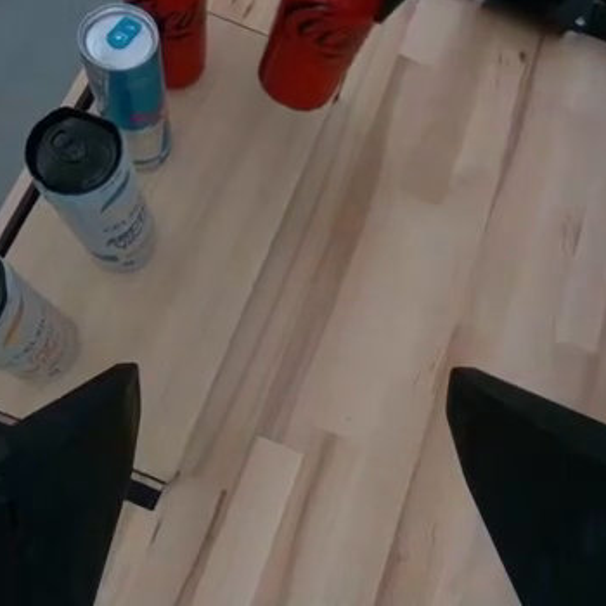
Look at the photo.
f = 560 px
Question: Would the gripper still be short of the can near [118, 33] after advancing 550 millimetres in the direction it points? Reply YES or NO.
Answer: NO

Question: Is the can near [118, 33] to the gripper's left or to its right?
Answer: left

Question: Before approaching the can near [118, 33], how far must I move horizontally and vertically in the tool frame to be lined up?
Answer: 103 millimetres to the left, 95 millimetres up

